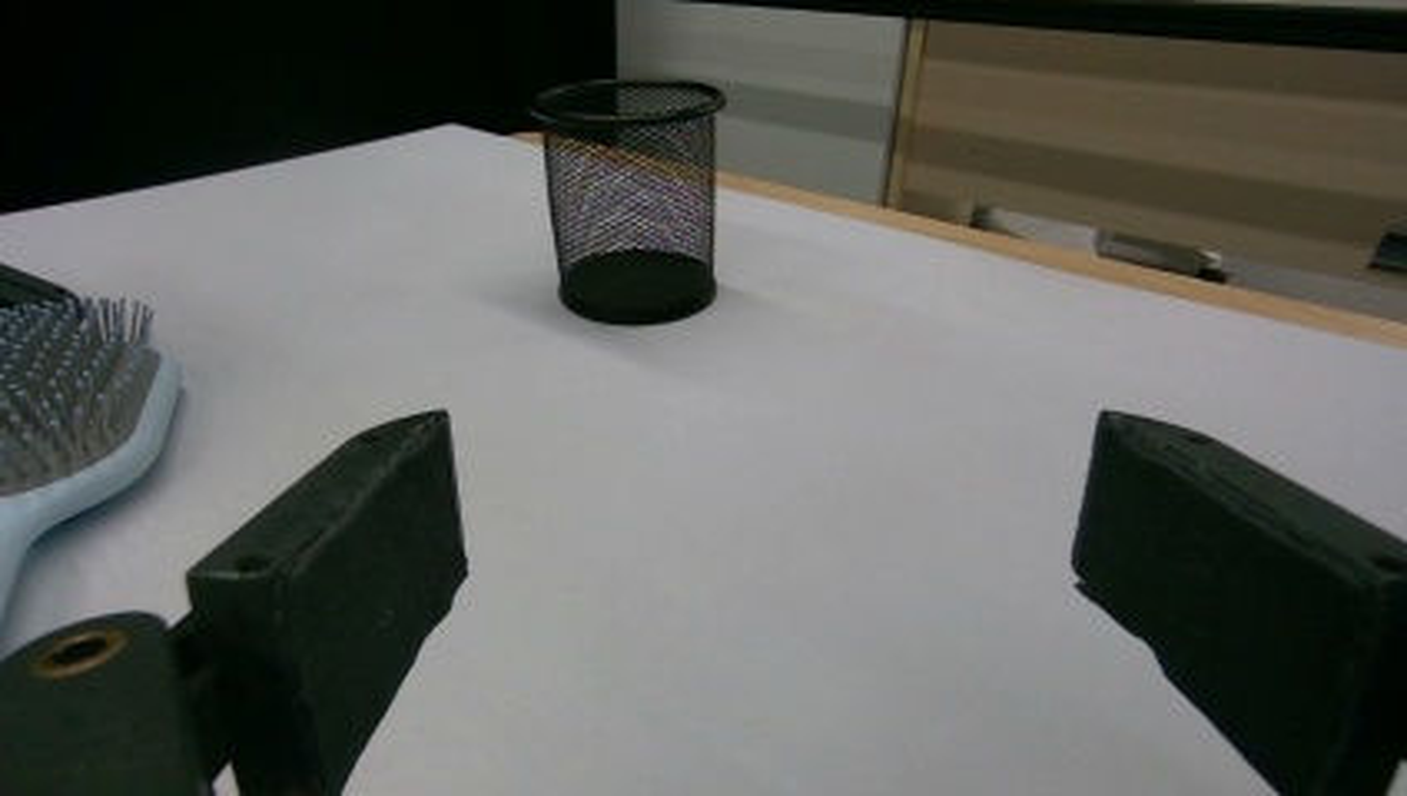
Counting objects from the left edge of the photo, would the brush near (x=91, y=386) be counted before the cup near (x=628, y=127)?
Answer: yes
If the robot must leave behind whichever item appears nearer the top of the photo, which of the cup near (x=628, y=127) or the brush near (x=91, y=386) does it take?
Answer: the brush
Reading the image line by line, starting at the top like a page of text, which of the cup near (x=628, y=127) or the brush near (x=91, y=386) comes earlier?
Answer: the cup
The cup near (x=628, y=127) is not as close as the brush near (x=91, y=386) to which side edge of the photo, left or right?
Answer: left
